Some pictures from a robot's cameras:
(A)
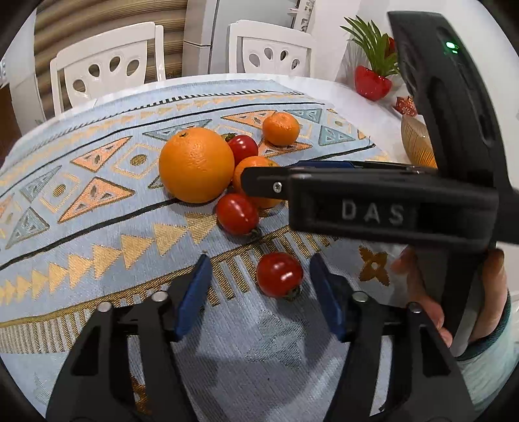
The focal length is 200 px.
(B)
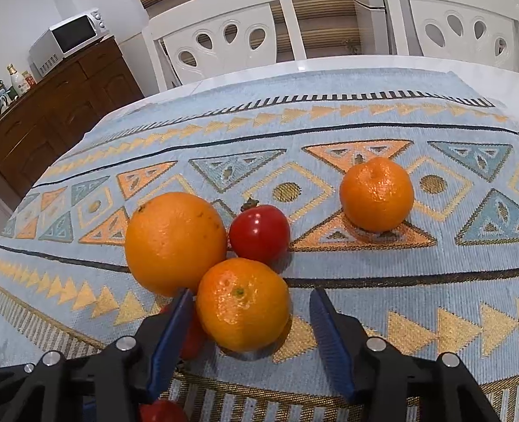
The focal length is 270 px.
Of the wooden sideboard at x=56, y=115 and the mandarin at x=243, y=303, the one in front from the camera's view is the mandarin.
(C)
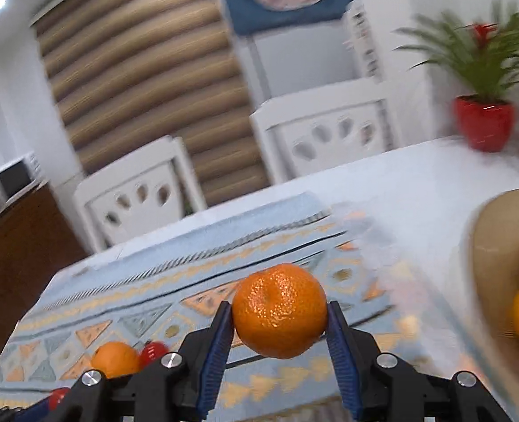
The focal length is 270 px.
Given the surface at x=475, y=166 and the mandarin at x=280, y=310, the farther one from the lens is the surface at x=475, y=166.
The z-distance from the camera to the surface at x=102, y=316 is 34.4 cm.
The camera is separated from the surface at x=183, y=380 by 6.9 cm.
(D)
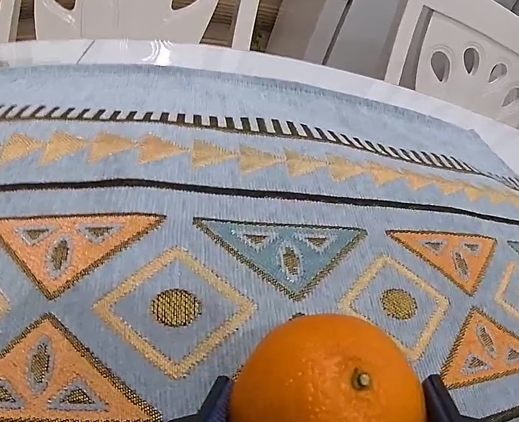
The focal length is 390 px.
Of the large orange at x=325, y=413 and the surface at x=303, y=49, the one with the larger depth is the surface at x=303, y=49.
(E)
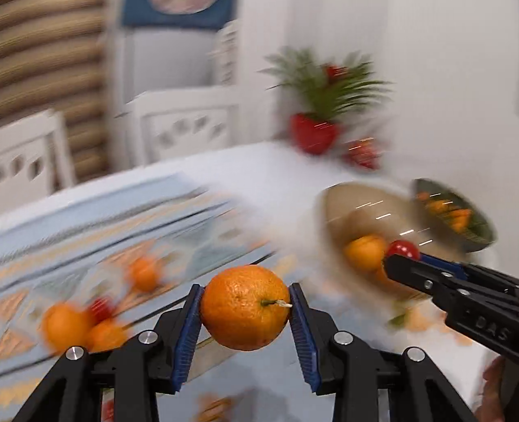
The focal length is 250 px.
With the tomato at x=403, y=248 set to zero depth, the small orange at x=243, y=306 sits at -7.0 cm.
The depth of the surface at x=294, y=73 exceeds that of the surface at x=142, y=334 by 59.7 cm.
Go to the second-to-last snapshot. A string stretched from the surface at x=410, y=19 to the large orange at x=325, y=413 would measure 57.3 cm.
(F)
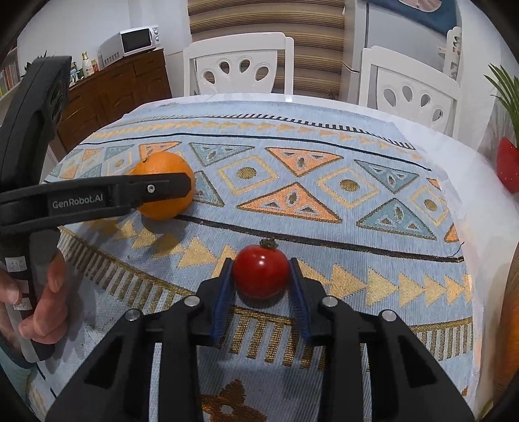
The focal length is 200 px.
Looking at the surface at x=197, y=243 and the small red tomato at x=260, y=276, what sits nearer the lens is the small red tomato at x=260, y=276.
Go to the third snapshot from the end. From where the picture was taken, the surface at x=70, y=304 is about 13.7 cm away.
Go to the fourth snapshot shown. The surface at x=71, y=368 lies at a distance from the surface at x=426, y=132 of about 36.0 cm.
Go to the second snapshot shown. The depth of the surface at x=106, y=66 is 130.7 cm.
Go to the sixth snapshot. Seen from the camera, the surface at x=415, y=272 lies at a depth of 11.8 cm.
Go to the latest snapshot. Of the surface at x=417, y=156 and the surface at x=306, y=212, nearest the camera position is the surface at x=306, y=212.
